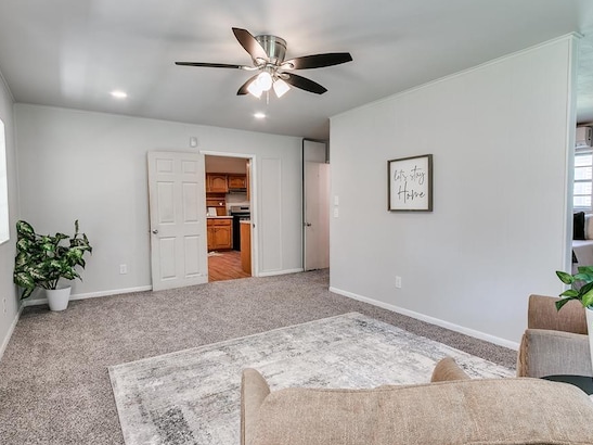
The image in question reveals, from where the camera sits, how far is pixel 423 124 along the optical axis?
347 centimetres

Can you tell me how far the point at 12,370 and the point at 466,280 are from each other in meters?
3.74

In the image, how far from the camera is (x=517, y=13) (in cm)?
214

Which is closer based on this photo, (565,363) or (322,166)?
(565,363)

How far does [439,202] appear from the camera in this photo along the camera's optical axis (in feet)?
11.0

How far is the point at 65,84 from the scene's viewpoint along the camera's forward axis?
3.27 metres

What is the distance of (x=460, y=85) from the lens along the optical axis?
123 inches

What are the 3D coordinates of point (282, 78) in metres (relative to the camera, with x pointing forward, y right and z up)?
(2.63, -0.11, 1.12)

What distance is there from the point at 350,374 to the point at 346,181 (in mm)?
2608

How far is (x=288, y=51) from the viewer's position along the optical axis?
8.59 feet

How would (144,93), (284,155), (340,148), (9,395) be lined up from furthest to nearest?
(284,155) > (340,148) > (144,93) > (9,395)

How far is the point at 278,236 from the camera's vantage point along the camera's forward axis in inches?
232

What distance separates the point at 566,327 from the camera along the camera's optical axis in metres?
1.72

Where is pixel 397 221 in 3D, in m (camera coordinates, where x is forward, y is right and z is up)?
(3.79, 1.11, 0.01)

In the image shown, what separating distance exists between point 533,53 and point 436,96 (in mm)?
848

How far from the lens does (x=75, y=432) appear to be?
181cm

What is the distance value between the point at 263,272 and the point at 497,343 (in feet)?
11.7

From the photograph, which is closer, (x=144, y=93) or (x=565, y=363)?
(x=565, y=363)

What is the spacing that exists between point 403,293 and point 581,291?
2.74 meters

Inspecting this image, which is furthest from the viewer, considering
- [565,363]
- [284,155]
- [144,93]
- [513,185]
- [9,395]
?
[284,155]

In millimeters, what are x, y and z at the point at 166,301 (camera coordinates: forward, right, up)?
(4266, -1637, -984)

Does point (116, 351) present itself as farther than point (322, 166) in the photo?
No

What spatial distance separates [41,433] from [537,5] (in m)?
3.71
